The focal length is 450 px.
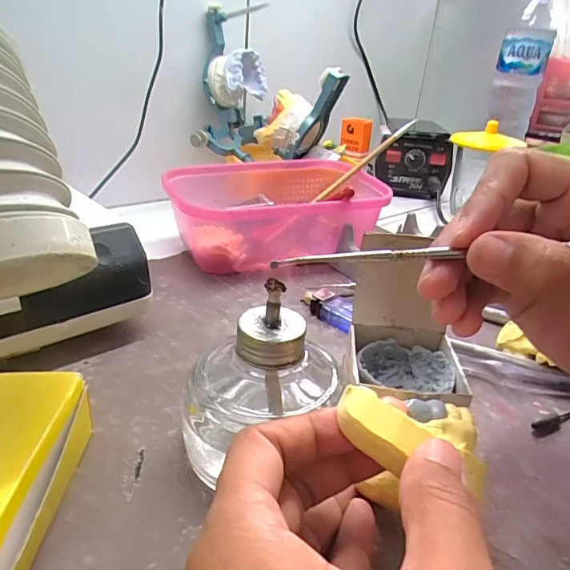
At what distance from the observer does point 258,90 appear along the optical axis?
530mm

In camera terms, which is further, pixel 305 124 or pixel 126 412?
pixel 305 124

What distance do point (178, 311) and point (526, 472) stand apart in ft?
0.758

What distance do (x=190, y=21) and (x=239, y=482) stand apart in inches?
20.02

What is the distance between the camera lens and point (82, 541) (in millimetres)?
170

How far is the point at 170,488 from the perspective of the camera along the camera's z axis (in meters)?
0.193

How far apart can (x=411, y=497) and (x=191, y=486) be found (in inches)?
4.30

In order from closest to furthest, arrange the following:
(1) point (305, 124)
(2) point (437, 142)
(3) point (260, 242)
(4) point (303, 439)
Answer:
(4) point (303, 439)
(3) point (260, 242)
(1) point (305, 124)
(2) point (437, 142)

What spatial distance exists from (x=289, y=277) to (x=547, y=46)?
2.401 ft

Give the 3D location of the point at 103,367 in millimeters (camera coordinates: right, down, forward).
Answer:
(-104, 48, 260)

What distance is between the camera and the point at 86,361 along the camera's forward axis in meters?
0.264

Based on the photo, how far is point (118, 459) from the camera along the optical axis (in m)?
0.204

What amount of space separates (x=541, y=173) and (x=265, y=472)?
151 millimetres

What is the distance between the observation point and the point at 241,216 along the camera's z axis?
1.125 ft

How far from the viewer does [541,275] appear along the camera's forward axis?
153mm

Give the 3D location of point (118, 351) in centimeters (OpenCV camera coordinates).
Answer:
(-10.1, 4.0, 27.5)

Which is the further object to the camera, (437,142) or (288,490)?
(437,142)

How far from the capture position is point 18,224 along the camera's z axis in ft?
0.481

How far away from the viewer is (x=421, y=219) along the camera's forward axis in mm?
606

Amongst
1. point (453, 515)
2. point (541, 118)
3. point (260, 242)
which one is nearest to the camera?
point (453, 515)

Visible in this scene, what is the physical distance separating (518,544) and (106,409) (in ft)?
0.640

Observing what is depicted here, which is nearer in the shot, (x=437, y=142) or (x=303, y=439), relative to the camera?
(x=303, y=439)

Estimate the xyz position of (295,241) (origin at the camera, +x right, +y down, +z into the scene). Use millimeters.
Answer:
(10, -40, 416)
